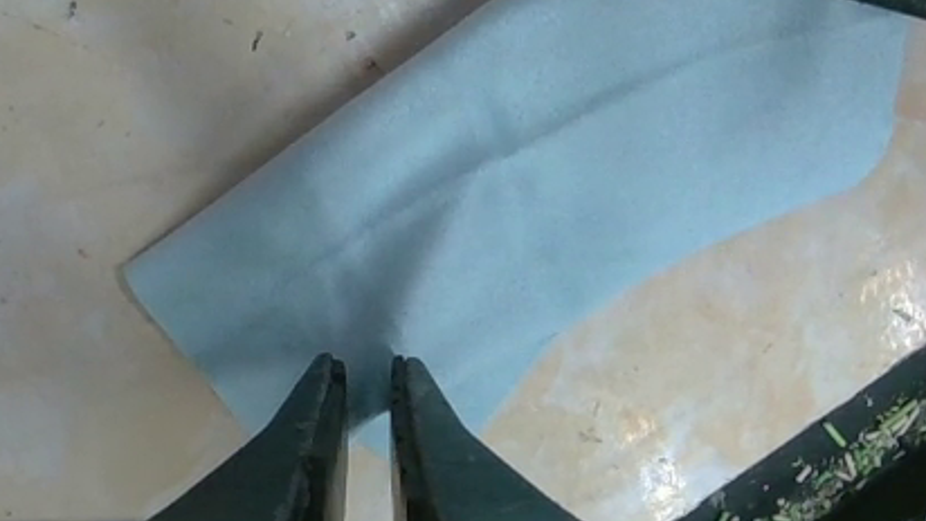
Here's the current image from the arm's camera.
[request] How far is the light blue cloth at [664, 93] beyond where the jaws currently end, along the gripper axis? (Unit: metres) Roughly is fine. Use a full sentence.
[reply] Along the gripper's pointing direction, the light blue cloth at [664, 93] lies ahead of the fingertips by 0.04 metres.
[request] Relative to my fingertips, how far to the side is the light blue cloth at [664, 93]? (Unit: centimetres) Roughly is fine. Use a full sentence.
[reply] The sideways correction needed to align the end effector with the light blue cloth at [664, 93] is 5 centimetres to the right.
